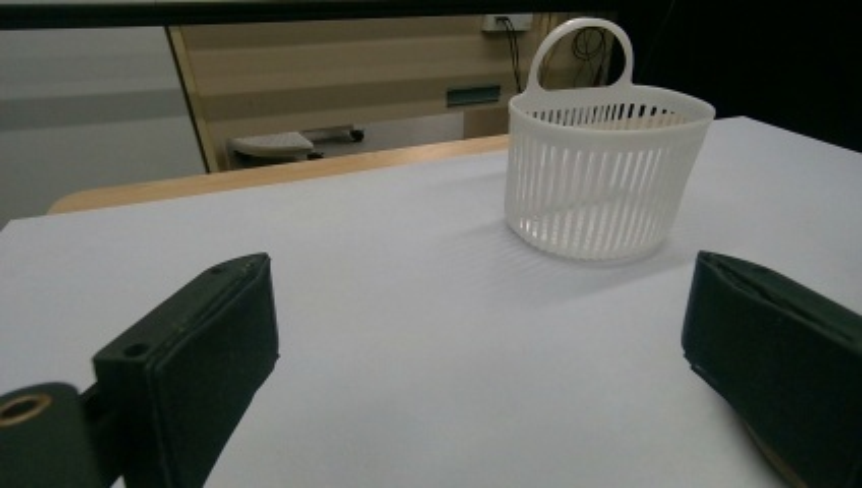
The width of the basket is 120 mm.
